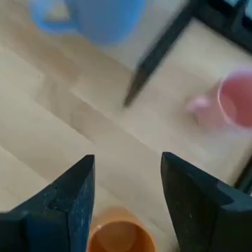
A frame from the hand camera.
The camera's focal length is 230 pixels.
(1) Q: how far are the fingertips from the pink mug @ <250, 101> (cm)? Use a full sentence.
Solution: The pink mug @ <250, 101> lies roughly 32.0 cm from the fingertips.
